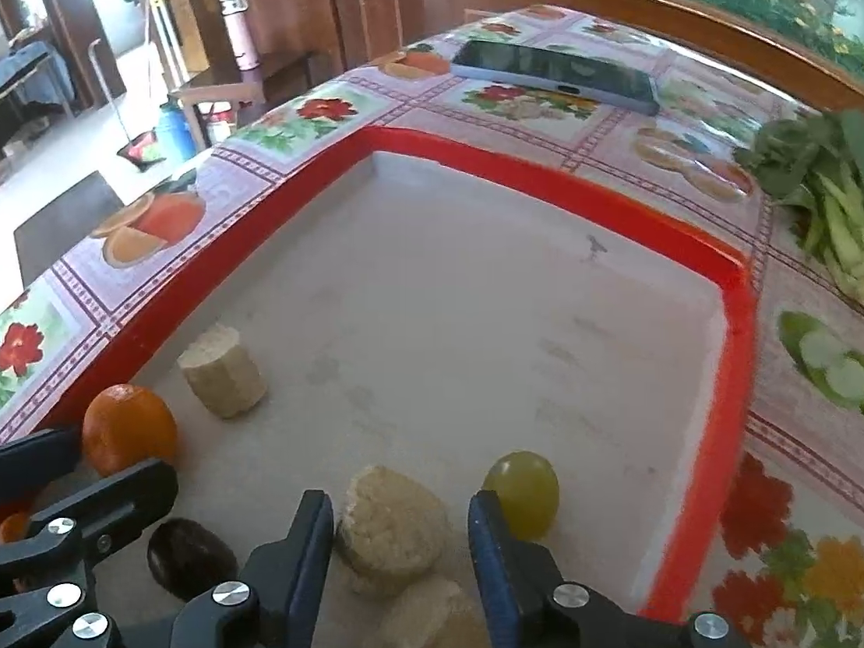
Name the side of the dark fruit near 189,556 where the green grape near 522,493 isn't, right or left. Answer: Left
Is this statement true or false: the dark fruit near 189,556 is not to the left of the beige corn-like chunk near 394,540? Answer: False
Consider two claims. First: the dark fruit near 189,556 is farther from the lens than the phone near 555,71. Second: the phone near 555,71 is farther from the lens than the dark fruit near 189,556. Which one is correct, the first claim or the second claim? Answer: The second claim
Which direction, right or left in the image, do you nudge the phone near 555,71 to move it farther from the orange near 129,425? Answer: Right
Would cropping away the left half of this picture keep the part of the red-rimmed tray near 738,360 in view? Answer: Yes
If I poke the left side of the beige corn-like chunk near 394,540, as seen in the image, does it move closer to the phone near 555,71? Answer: Yes
